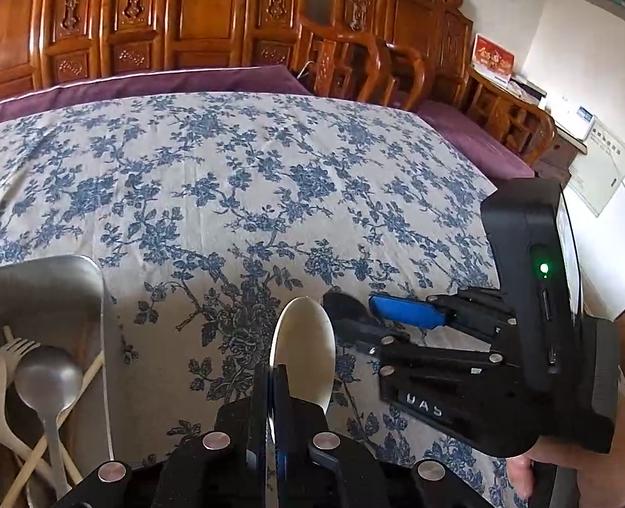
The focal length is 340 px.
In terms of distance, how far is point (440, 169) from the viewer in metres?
0.482

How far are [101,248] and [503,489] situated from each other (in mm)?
360

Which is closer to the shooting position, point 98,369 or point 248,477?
point 248,477

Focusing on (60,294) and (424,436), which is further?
(424,436)

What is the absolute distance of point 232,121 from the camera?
1.410 ft

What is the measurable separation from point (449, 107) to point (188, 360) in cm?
148.2

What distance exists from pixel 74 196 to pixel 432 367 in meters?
0.331

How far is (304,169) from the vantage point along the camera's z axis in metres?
0.375

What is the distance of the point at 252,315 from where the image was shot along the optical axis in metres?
0.222

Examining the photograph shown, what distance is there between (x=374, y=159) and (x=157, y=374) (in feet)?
1.222

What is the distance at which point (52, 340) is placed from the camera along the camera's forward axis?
163mm

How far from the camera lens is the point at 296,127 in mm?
454

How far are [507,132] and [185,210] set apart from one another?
136.1cm

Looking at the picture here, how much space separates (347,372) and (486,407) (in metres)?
0.109

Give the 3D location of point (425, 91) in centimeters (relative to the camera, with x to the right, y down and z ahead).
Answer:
(28.1, -39.5, 71.5)

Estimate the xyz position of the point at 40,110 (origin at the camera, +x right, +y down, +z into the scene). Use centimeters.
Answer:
(-70.6, -42.2, 62.1)

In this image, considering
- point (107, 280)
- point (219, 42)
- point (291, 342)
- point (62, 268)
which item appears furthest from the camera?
point (219, 42)

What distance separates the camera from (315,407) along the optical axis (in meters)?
0.096

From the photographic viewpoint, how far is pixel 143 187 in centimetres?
29.2

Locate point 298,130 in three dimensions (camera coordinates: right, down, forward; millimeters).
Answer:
(-15, -173, 448)

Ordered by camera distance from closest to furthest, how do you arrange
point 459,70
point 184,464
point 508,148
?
point 184,464 < point 508,148 < point 459,70

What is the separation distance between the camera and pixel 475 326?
0.633ft
